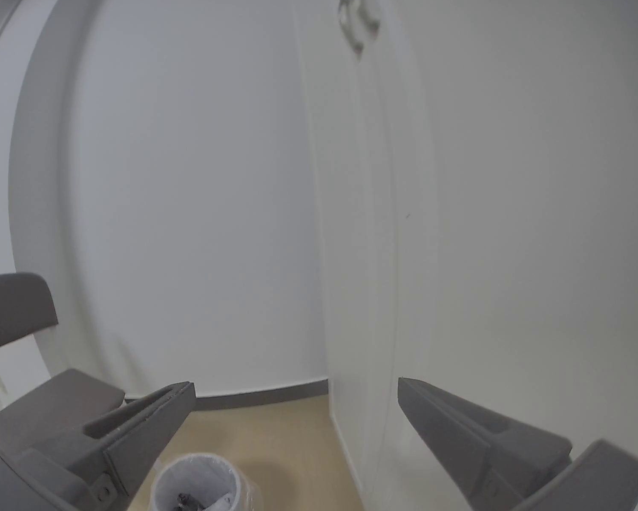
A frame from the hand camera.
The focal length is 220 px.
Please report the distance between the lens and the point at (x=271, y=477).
Around 51.0 centimetres

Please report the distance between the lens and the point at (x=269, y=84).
Around 72.6 centimetres

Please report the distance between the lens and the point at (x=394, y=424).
Around 25.4 centimetres

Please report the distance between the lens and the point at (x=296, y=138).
Around 77.8 centimetres

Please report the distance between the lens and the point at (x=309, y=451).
Around 62.2 centimetres

